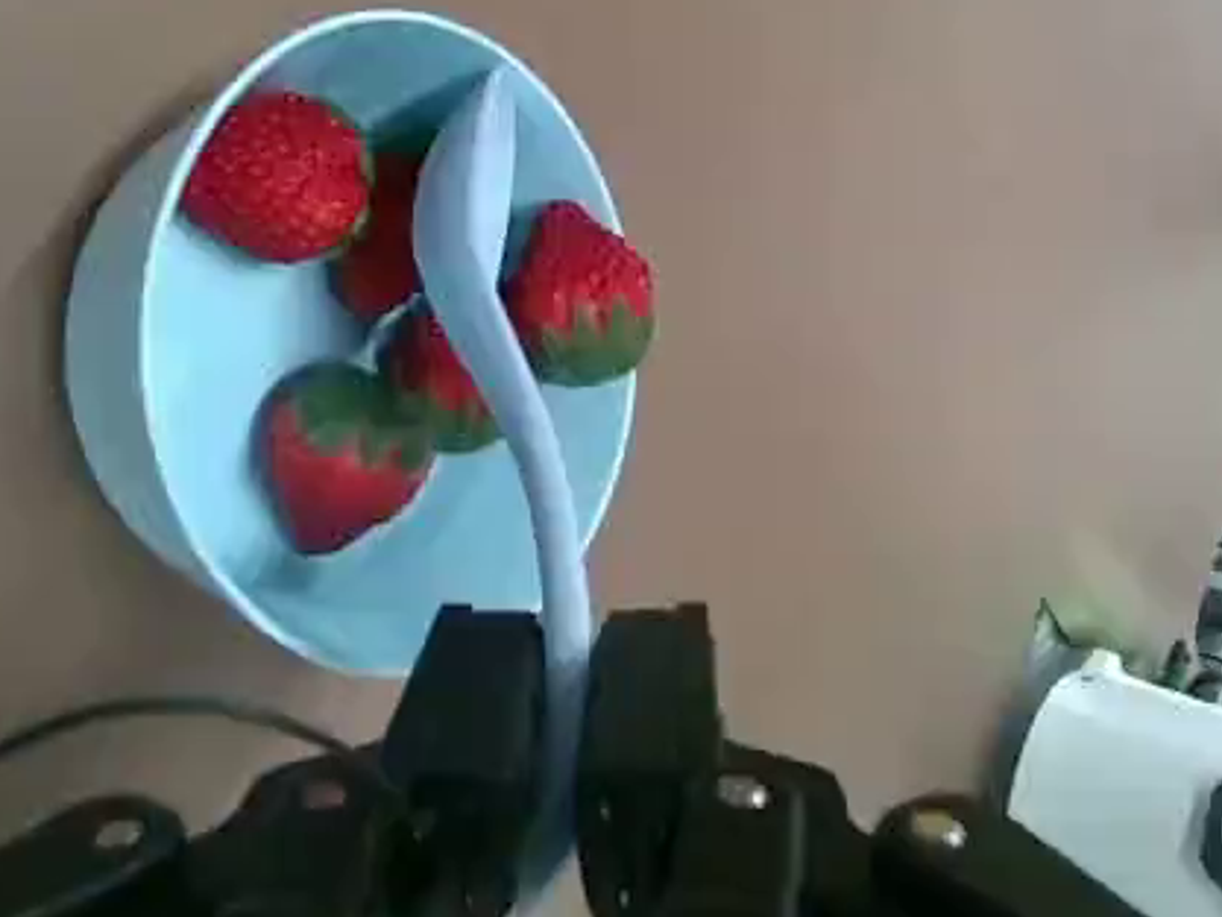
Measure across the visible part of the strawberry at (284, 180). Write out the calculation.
Actual span ~ 3.0 cm
Opposite edges: (250, 249), (323, 103)
Apparent span = sqrt((323 - 250)**2 + (249 - 103)**2) = 163 px
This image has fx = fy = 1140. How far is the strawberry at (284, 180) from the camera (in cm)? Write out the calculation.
Distance from the camera = focal length * actual span / apparent span = 1140 * 3.0 / 163 = 21.0 cm
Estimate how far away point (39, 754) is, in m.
0.20
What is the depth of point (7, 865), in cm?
9.2
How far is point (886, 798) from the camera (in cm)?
46.7
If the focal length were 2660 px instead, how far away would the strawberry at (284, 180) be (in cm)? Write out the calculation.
Distance from the camera = focal length * actual span / apparent span = 2660 * 3.0 / 163 = 49.0 cm
